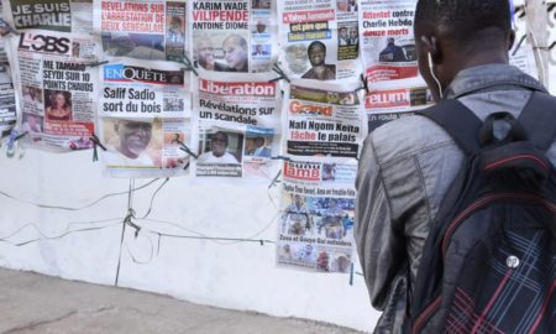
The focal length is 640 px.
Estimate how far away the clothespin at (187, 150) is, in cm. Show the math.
Edge pixels: (174, 139), (196, 159)
Actual span: about 13.6 cm
Span in the image = sqrt((196 - 174)^2 + (159 - 139)^2) = 30 px
Depth = focal length * actual span / span in the image = 640 * 13.6 / 30 = 290.1 cm
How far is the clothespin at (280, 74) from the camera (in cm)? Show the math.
Edge pixels: (269, 80), (290, 80)
Actual span: about 9.5 cm
Span in the image = 290 - 269 = 21 px
Depth = focal length * actual span / span in the image = 640 * 9.5 / 21 = 289.5 cm
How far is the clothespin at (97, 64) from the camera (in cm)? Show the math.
Edge pixels: (85, 65), (109, 61)
Actual span: about 11.0 cm
Span in the image = sqrt((109 - 85)^2 + (65 - 61)^2) = 24 px
Depth = focal length * actual span / span in the image = 640 * 11.0 / 24 = 293.3 cm
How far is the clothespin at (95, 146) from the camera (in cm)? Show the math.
Edge pixels: (92, 132), (96, 161)
Actual span: about 14.1 cm
Span in the image = sqrt((96 - 92)^2 + (161 - 132)^2) = 29 px
Depth = focal length * actual span / span in the image = 640 * 14.1 / 29 = 311.2 cm
